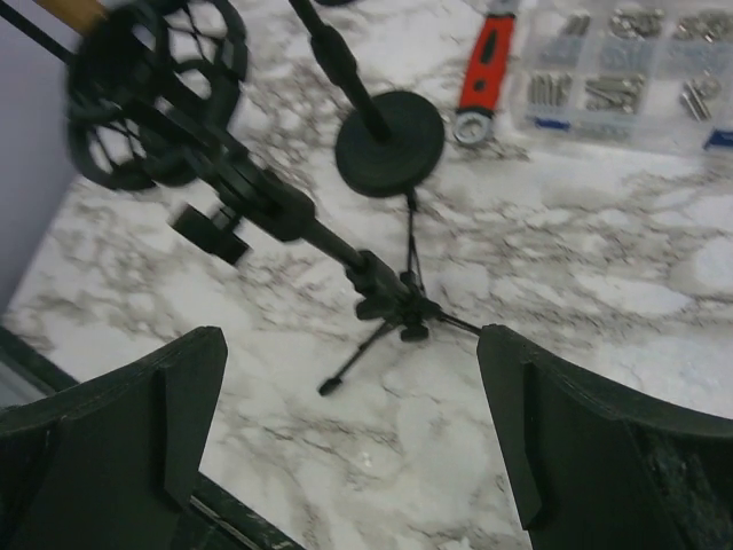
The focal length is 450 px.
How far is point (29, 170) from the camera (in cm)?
58.2
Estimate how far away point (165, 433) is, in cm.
10.4
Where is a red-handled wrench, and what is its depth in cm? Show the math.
Pixel: (472, 126)
Opposite edges: (468, 68), (504, 75)
Size in the image = sqrt((504 - 468)^2 + (75 - 68)^2) = 37 px
Actual size ≈ 3.4 cm
Distance = focal length * actual size / size in the image = 450 * 3.4 / 37 = 41.4 cm
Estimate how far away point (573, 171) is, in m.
0.37
